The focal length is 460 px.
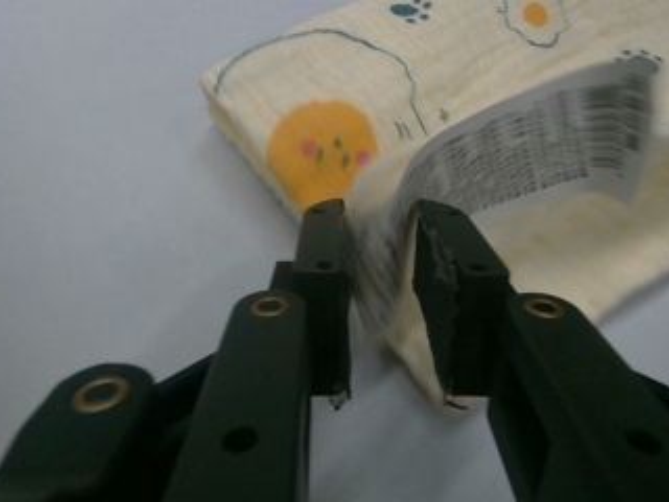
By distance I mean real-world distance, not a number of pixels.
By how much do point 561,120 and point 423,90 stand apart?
53 mm

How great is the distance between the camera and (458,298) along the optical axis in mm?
78

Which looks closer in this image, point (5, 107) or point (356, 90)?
point (356, 90)

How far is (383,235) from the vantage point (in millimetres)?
103

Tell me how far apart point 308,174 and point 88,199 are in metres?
0.074

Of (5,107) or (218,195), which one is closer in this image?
(218,195)

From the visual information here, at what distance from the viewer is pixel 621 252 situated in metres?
0.130

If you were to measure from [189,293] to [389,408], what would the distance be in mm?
65

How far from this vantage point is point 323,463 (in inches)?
4.28

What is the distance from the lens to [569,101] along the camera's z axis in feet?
0.372

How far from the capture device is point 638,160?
125 millimetres

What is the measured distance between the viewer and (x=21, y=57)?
18.7 cm

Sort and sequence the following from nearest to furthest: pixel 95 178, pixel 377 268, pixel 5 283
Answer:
1. pixel 377 268
2. pixel 5 283
3. pixel 95 178

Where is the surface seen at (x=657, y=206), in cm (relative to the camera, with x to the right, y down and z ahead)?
(10.5, -1.5, 14.3)

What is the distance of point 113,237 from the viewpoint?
14.2cm

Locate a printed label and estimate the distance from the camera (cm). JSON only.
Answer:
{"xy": [538, 137], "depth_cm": 12.0}

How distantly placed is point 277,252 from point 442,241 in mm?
63

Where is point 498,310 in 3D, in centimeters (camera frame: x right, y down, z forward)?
(2.9, 1.0, 7.8)
